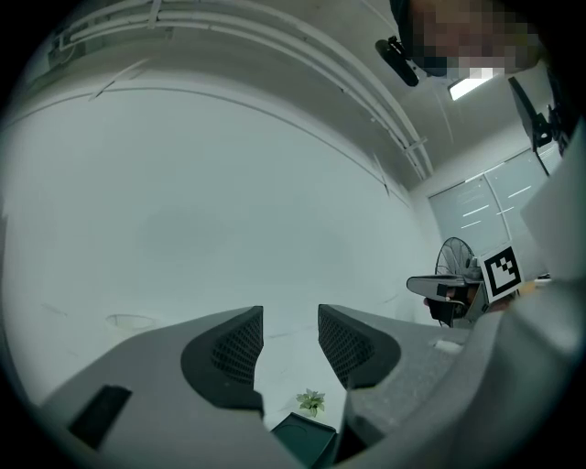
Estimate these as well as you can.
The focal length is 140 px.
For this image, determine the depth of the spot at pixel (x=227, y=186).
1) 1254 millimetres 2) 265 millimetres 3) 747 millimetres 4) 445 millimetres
4
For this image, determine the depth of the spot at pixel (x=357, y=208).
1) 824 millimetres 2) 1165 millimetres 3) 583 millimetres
1
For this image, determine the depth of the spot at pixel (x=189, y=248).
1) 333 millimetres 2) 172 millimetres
1
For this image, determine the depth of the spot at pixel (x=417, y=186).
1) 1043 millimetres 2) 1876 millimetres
2
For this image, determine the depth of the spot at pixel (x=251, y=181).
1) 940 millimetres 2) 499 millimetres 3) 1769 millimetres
2
